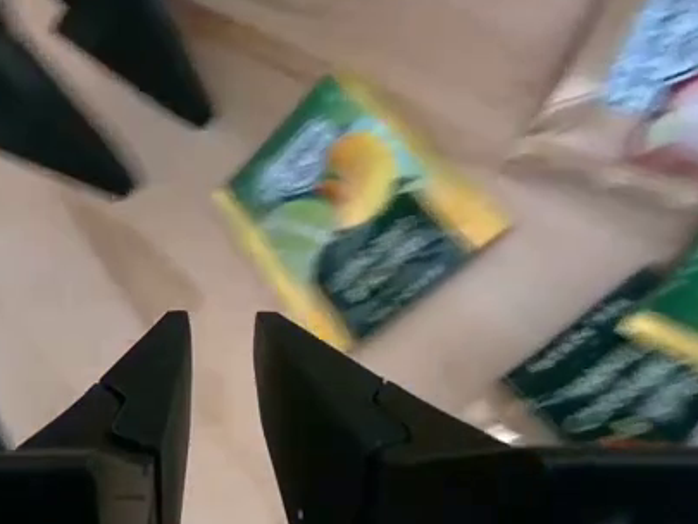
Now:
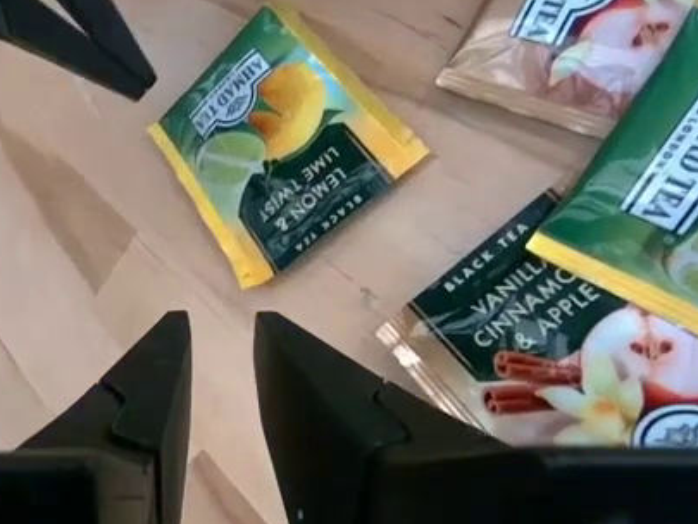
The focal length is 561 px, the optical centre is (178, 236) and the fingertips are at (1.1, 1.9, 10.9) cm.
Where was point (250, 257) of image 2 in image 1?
[328, 323]
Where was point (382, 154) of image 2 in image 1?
[461, 224]
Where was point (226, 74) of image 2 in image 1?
[295, 141]
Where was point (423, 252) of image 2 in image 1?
[512, 326]
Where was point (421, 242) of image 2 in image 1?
[509, 316]
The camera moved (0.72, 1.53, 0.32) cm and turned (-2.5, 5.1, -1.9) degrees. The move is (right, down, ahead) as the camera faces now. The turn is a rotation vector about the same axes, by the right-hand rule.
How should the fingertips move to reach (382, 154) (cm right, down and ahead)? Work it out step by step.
In image 1: (461, 224)
Lens distortion: small
Corrected for the turn = (461, 224) rotated by (2.5, -5.1, 1.9) degrees = (402, 209)
Disparity in y = 209 − 154 = 55 px
Pixels from centre = 209 − 236 = -27 px
Depth = (focal length × move down − pixels from centre × move ahead) ÷ disparity = (561 × 1.53 − (-27) × 0.32) ÷ 55 = (858.33 − (-8.64)) ÷ 55 = 866.97 ÷ 55 = 15.8 cm
Right of the camera = (x − centre x) × depth ÷ focal length = (382 − 178) × 15.8 ÷ 561 = 5.7 cm
Down from the camera = (y − centre y) × depth ÷ focal length = (154 − 236) × 15.8 ÷ 561 = -2.3 cm
From the fingertips = (right, down, depth) − fingertips = (5.7, -2.3, 15.8) − (1.1, 1.9, 10.9) = (4.6, -4.2, 4.9) cm
If I closed now, would that point be between the fingertips? no
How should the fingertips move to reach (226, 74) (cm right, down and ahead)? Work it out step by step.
In image 1: (295, 141)
Lens distortion: small
Corrected for the turn = (295, 141) rotated by (2.5, -5.1, 1.9) degrees = (248, 120)
Disparity in y = 120 − 74 = 46 px
Pixels from centre = 120 − 236 = -116 px
Depth = (focal length × move down − pixels from centre × move ahead) ÷ disparity = (561 × 1.53 − (-116) × 0.32) ÷ 46 = (858.33 − (-37.12)) ÷ 46 = 895.45 ÷ 46 = 19.5 cm
Right of the camera = (x − centre x) × depth ÷ focal length = (226 − 178) × 19.5 ÷ 561 = 1.7 cm
Down from the camera = (y − centre y) × depth ÷ focal length = (74 − 236) × 19.5 ÷ 561 = -5.6 cm
From the fingertips = (right, down, depth) − fingertips = (1.7, -5.6, 19.5) − (1.1, 1.9, 10.9) = (0.6, -7.5, 8.6) cm
If I closed now, would that point be between the fingertips? no
